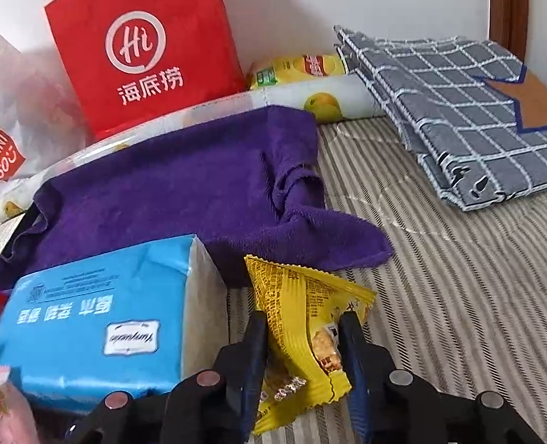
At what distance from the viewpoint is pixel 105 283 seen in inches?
5.33

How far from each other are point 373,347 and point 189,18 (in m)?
0.373

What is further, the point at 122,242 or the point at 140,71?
the point at 140,71

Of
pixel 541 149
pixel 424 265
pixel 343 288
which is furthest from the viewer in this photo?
pixel 541 149

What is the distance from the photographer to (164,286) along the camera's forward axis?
129 millimetres

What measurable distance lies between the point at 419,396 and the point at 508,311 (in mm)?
128

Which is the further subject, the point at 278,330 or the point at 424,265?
the point at 424,265

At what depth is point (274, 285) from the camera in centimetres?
12.0

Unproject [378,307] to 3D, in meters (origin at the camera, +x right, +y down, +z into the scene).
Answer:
(0.060, 0.049, 0.164)

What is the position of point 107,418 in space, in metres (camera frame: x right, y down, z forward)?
(-0.042, 0.046, 0.055)

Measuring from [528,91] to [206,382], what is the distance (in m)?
0.443

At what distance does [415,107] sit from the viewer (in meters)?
0.232

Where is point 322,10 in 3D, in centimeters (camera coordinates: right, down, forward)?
(6.7, -33.1, 39.0)

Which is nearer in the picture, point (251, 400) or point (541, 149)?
point (251, 400)

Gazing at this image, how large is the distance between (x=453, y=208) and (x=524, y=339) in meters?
0.118

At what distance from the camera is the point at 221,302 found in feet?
0.575

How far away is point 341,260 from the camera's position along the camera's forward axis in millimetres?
187

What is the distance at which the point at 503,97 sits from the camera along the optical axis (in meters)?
0.269

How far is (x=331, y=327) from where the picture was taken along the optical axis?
10.3 centimetres

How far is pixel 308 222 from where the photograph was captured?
0.178 meters

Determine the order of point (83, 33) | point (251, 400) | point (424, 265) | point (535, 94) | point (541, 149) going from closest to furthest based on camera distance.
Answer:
point (251, 400), point (424, 265), point (541, 149), point (535, 94), point (83, 33)

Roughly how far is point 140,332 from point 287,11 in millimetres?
467

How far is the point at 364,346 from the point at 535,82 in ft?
1.417
